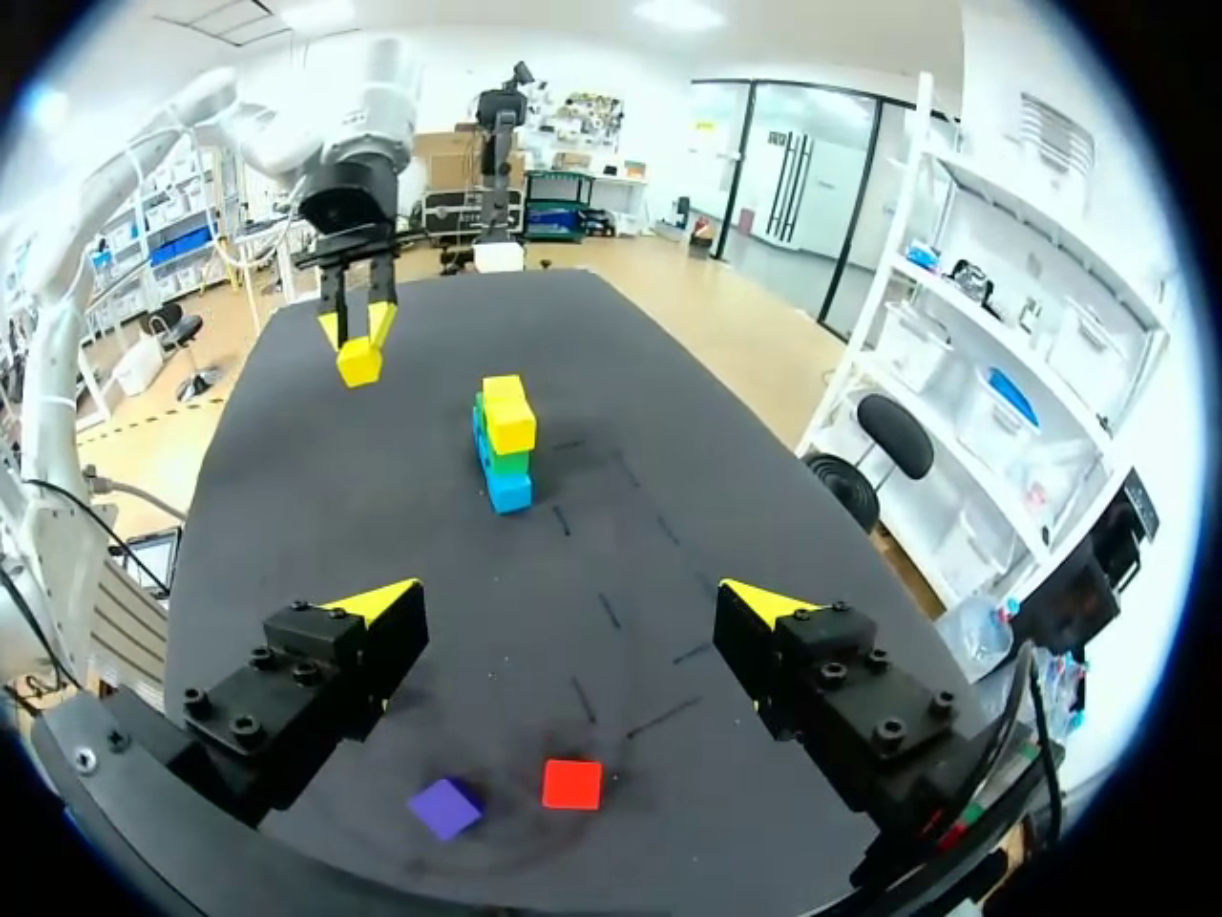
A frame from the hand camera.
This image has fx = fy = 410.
Input: Does the red cube at (569, 782) lie closer to the camera than the yellow cube at (506, 415), or farther from it?
Output: closer
Input: In the image, does the yellow cube at (506, 415) appear up or down from the red cube at (569, 782)?
Output: up
Input: Can you tell me if the yellow cube at (506, 415) is too wide for a gripper that opens to 17 millimeters? Return a boolean.
Output: true
